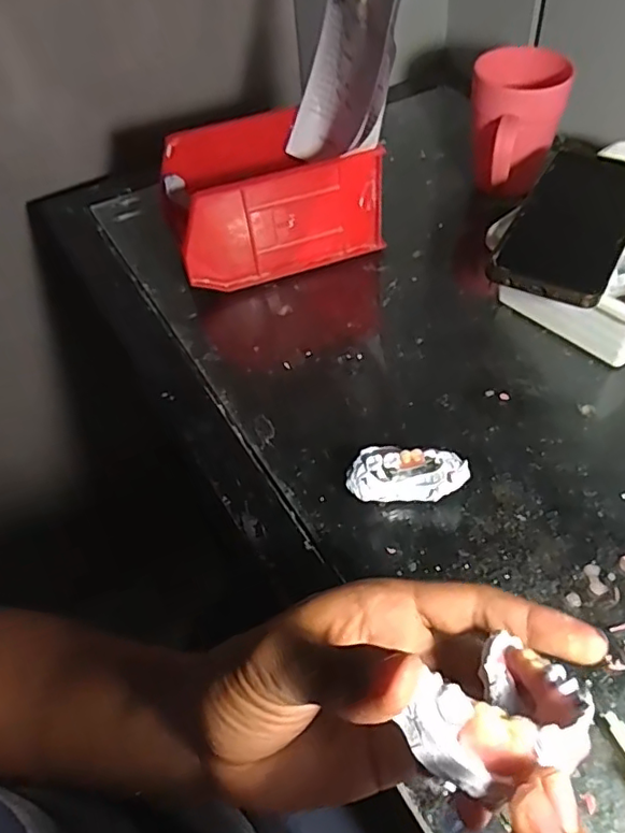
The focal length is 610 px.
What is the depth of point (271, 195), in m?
0.467
